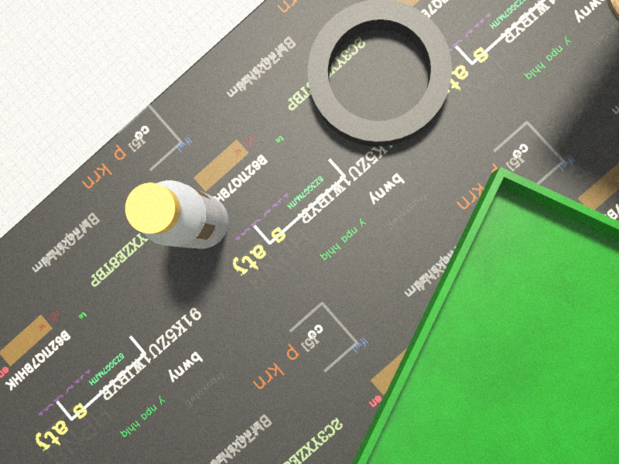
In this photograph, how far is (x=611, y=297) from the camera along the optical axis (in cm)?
51.8

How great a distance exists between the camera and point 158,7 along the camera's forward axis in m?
1.300

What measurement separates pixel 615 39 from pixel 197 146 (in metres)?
0.329

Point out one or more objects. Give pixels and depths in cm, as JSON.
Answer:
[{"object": "bottle", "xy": [176, 215], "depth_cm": 42.0}]

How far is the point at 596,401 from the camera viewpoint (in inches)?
20.31

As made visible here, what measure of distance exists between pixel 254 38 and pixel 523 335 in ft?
1.007

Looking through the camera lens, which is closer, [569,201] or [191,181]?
[569,201]

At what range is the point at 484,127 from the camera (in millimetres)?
534

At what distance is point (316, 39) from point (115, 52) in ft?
2.894

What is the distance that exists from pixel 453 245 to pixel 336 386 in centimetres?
13.9

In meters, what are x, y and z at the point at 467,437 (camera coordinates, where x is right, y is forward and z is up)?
(0.118, 0.522, -0.153)

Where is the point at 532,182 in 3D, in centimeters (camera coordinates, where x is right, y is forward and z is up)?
(15.8, 49.6, 3.5)

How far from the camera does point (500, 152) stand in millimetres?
532

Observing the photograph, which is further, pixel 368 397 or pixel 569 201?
pixel 368 397

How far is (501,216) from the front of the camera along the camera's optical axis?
0.527 metres

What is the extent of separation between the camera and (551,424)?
518 millimetres

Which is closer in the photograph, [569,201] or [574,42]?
[569,201]

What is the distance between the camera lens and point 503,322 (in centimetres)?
52.4
